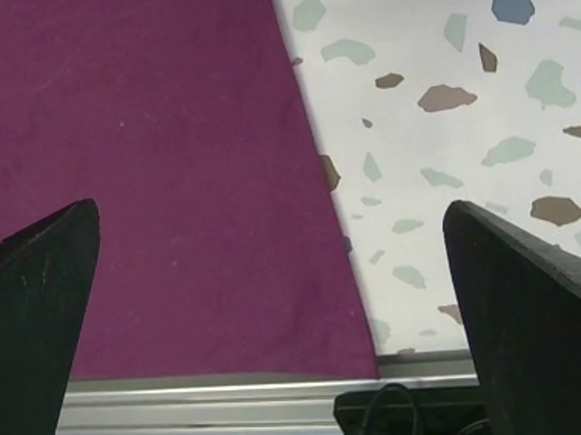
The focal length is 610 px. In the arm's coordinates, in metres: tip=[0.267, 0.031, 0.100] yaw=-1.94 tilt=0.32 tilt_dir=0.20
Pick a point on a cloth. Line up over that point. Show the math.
Cloth: pixel (26, 25)
Going straight down, the gripper lands at: (318, 44)
Offset right in the picture ≈ -0.116 m
Offset up in the picture ≈ 0.001 m
Picture right, in the arm's axes = (cos(yaw), sin(yaw)) = (cos(-1.94), sin(-1.94)) = (-0.361, -0.933)
Picture up, in the arm's axes = (-sin(yaw), cos(yaw)) = (0.933, -0.361)
Move = offset right * picture right + offset up * picture up = -0.116 * (-0.361, -0.933) + 0.001 * (0.933, -0.361) = (0.043, 0.108) m
Target = tip + move = (0.267, 0.031) + (0.043, 0.108) = (0.310, 0.139) m
Length of the move = sqrt(0.043^2 + 0.108^2) = 0.116 m
Lined up before moving (within 0.02 m)? 0.116 >= 0.02, so no
